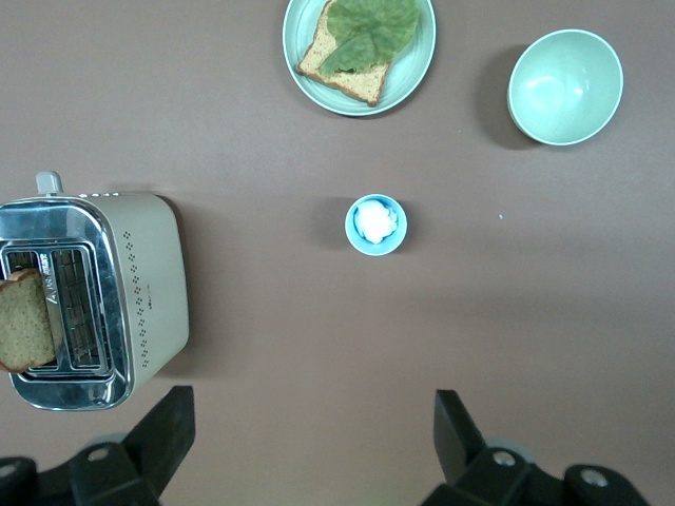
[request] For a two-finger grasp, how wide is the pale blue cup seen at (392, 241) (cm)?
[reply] roughly 8.0 cm
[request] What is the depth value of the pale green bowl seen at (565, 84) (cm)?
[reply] Depth: 53.3 cm.
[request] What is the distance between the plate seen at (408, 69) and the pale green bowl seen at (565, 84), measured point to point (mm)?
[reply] I'd say 207 mm.
